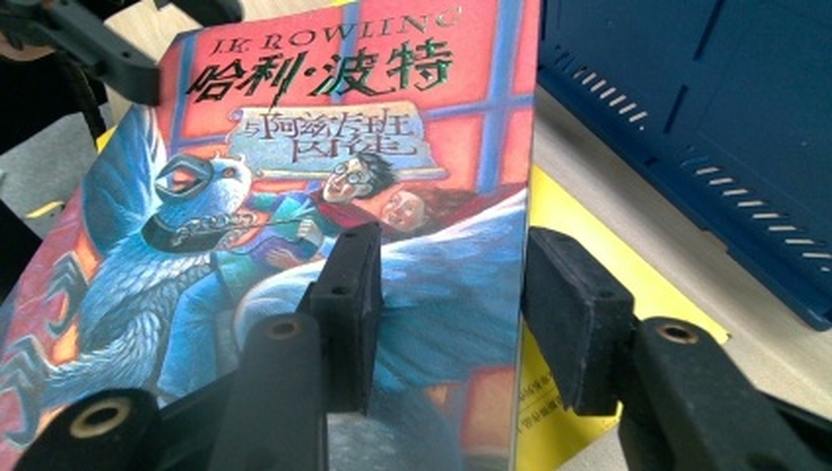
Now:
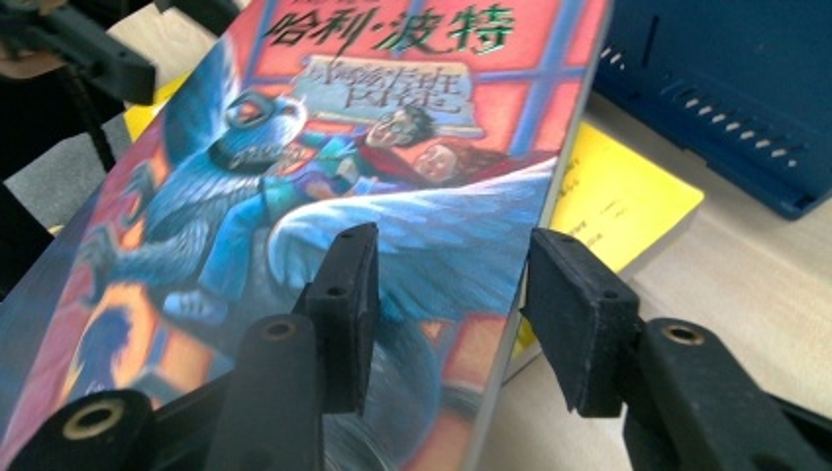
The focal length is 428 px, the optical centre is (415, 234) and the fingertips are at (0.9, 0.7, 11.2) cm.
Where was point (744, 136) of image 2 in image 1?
[775, 229]
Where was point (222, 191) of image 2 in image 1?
[168, 274]
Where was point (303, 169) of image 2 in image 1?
[258, 237]
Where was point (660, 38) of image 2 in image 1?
[686, 107]
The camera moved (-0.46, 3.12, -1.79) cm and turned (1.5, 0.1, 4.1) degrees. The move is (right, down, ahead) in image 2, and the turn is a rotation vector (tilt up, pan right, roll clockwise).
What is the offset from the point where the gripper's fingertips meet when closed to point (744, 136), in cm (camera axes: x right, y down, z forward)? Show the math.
In image 1: (775, 229)
Lens distortion: small
Without the rotation = (775, 229) rotated by (-1.5, -0.1, -4.1) degrees = (773, 215)
Disparity in y = 215 - 136 = 79 px
Pixels from centre = 215 - 234 = -19 px
Depth = (focal length · move down - pixels from centre · move ahead) / disparity = (428 · 3.12 - (-19) · (-1.79)) / 79 = (1335.36 - 34.01) / 79 = 1301.35 / 79 = 16.5 cm
Right of the camera ≈ 12.8 cm
Down from the camera ≈ -3.9 cm
From the fingertips = (right, down, depth) - fingertips = (12.8, -3.9, 16.5) - (0.9, 0.7, 11.2) = (11.9, -4.6, 5.3) cm
Between the fingers? no
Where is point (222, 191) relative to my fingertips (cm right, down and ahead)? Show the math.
In image 1: (168, 274)
Lens distortion: small
Without the rotation = (168, 274) rotated by (-1.5, -0.1, -4.1) degrees = (170, 303)
Disparity in y = 303 - 191 = 112 px
Pixels from centre = 303 - 234 = 69 px
Depth = (focal length · move down - pixels from centre · move ahead) / disparity = (428 · 3.12 - 69 · (-1.79)) / 112 = (1335.36 - (-123.51)) / 112 = 1458.87 / 112 = 13.0 cm
Right of the camera = (x - centre x) · depth / focal length = (222 - 415) · 13.0 / 428 = -5.9 cm
Down from the camera = (y - centre y) · depth / focal length = (191 - 234) · 13.0 / 428 = -1.3 cm
From the fingertips = (right, down, depth) - fingertips = (-5.9, -1.3, 13.0) - (0.9, 0.7, 11.2) = (-6.8, -2.0, 1.8) cm
Between the fingers? no
